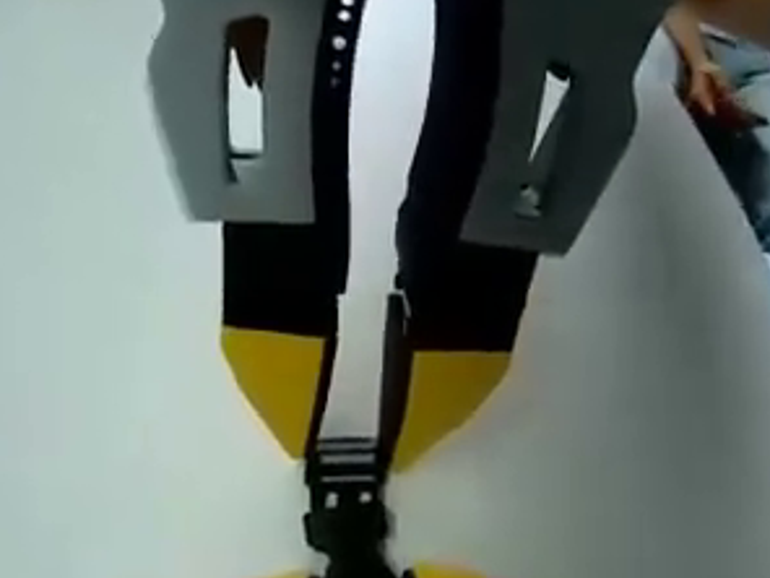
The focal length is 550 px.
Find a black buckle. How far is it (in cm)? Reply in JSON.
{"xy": [347, 524], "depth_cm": 12.3}
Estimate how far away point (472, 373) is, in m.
0.100
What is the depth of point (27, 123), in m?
0.254
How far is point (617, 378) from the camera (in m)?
0.155
